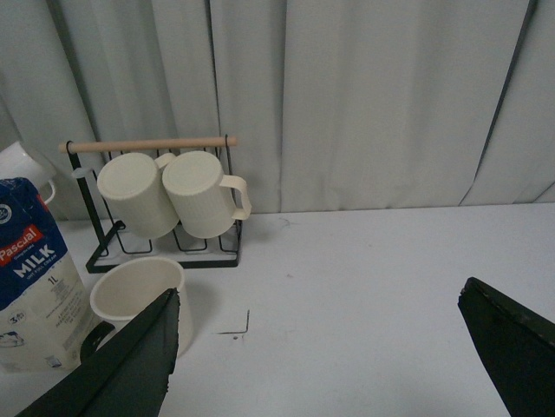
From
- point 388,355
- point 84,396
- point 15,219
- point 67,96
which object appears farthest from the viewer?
point 67,96

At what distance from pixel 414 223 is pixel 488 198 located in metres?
0.16

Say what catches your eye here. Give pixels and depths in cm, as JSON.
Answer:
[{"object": "cup", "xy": [140, 291], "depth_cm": 39.5}, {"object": "milk", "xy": [35, 278], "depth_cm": 30.5}]

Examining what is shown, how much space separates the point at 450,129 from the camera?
0.53m

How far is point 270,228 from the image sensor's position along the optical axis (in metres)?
0.59

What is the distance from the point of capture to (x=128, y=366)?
0.07 metres

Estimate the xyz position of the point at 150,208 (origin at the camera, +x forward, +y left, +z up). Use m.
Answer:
(0.418, 0.154, 0.005)

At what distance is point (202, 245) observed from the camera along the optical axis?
1.730ft

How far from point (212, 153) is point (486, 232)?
461 millimetres

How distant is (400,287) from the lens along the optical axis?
46.5cm

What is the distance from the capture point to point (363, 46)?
1.501ft

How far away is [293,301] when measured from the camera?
44.4cm

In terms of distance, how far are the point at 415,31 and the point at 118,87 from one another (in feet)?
1.32

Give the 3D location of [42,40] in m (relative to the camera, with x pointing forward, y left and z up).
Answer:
(0.438, 0.302, 0.220)

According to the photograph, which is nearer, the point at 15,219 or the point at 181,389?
the point at 15,219

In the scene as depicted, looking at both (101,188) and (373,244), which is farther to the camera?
(373,244)

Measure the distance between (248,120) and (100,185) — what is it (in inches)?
8.71

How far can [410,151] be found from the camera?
0.55 metres
